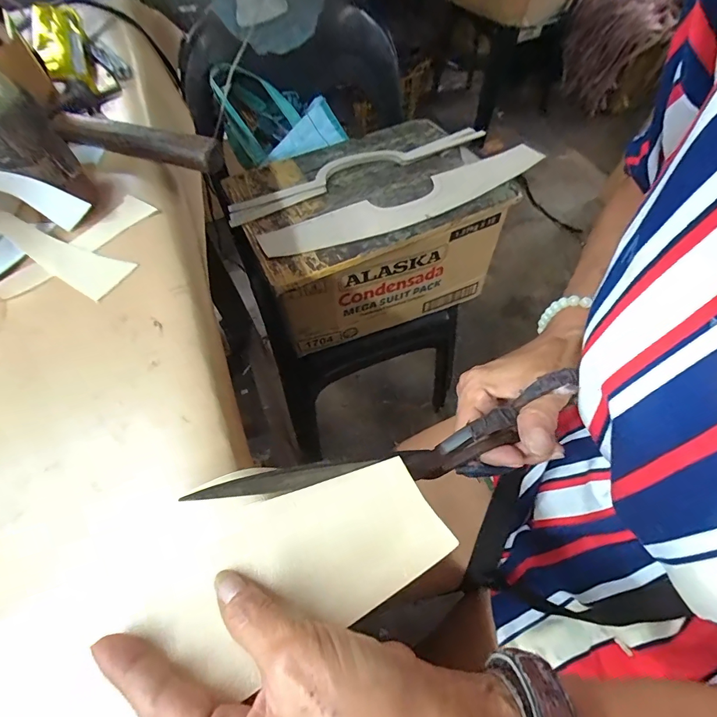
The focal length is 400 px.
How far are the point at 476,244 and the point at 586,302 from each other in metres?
0.37

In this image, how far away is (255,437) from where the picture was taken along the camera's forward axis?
1.12m

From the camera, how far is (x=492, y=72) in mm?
1553

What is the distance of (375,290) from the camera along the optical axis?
2.011 ft

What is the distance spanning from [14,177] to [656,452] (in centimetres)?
45.2

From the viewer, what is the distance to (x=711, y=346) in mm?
164

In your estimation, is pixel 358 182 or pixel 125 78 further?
pixel 358 182

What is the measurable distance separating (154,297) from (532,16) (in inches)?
65.26

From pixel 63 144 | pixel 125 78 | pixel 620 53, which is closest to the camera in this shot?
pixel 63 144

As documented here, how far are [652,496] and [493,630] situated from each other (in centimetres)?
21.1

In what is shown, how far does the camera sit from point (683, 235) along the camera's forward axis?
0.541ft

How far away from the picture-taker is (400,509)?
209 mm

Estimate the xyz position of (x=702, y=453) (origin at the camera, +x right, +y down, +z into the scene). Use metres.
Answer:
(0.144, 0.040, 0.167)

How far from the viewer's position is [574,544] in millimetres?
288

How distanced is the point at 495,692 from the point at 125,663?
0.471 ft

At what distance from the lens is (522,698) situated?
0.15m

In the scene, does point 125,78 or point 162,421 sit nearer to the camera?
point 162,421

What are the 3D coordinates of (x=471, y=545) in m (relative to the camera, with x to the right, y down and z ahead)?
(0.101, 0.167, 0.357)

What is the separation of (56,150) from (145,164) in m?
0.08

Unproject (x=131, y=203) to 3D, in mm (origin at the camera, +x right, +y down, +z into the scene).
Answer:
(-200, -137, 352)

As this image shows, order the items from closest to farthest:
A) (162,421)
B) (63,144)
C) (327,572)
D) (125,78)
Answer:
(327,572)
(162,421)
(63,144)
(125,78)

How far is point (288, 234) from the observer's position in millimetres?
548
